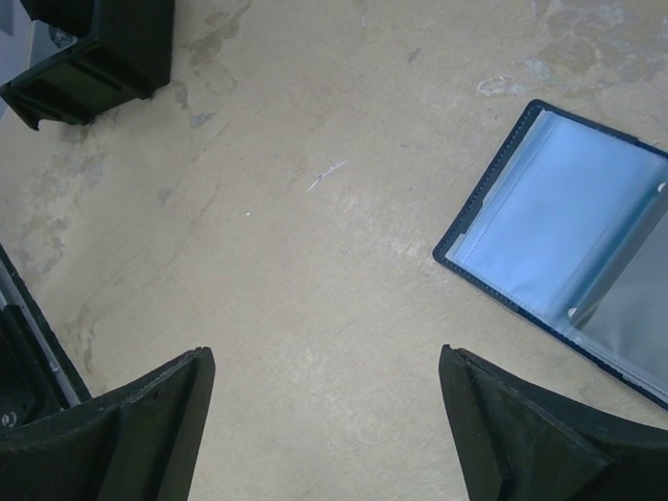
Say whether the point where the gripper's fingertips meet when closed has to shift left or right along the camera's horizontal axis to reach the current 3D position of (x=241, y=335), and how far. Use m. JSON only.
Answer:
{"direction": "left", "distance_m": 0.064}

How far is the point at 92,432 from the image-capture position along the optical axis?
0.243ft

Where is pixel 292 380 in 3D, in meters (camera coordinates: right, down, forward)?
(-0.027, 0.086, 0.298)

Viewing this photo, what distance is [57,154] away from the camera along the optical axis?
487 millimetres

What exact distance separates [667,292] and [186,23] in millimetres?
429

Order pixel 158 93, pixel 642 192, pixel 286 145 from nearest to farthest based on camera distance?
pixel 642 192 → pixel 286 145 → pixel 158 93

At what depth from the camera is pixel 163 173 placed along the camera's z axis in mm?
398

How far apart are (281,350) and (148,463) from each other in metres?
0.215

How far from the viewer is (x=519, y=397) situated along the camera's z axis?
9.3cm

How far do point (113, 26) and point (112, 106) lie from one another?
110 millimetres

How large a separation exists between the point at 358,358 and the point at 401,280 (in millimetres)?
55

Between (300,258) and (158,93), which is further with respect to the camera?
(158,93)

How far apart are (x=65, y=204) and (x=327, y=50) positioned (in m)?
0.316

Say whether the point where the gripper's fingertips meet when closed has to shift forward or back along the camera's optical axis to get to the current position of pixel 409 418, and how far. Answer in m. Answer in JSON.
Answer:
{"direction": "forward", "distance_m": 0.109}

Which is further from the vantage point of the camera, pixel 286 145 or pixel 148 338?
pixel 148 338

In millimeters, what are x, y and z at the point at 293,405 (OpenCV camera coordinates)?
(-26, 101, 294)

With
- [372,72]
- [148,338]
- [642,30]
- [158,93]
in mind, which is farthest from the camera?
[158,93]

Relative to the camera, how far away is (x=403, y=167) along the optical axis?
0.288 m

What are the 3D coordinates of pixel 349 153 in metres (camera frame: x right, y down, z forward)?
(0.010, -0.066, 0.310)

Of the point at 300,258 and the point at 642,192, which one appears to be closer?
the point at 642,192

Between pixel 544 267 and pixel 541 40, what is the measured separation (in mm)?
135

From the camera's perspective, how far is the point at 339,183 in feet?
1.014

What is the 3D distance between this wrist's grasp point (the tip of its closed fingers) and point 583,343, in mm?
136

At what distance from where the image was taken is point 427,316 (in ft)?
0.865

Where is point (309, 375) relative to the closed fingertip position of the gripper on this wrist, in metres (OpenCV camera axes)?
(-0.014, 0.053, 0.145)

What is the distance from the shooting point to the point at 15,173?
0.525 meters

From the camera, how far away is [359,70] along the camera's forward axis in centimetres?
31.9
